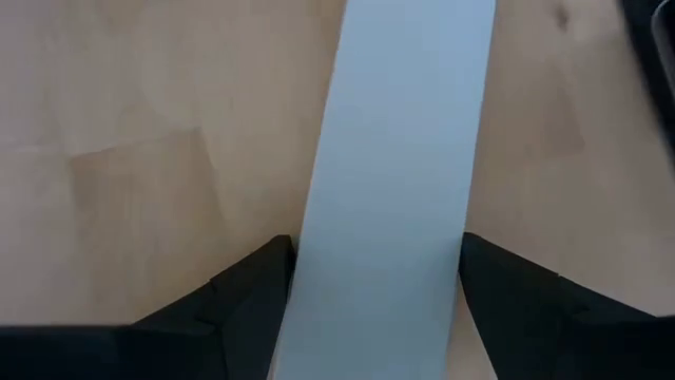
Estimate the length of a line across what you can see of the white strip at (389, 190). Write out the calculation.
Actual size: about 4.9 cm
Endpoints: (312, 180), (467, 201)
Size in pixels = sqrt((467 - 312)^2 + (201 - 180)^2) = 156 px
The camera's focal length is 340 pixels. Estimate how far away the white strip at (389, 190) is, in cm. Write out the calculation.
Depth = focal length * actual size / size in pixels = 340 * 4.9 / 156 = 10.7 cm
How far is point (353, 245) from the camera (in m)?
0.104
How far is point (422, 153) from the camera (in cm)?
10.8
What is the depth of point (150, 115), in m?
0.109
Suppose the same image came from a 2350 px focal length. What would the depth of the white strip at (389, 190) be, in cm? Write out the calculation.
Depth = focal length * actual size / size in pixels = 2350 * 4.9 / 156 = 73.8 cm
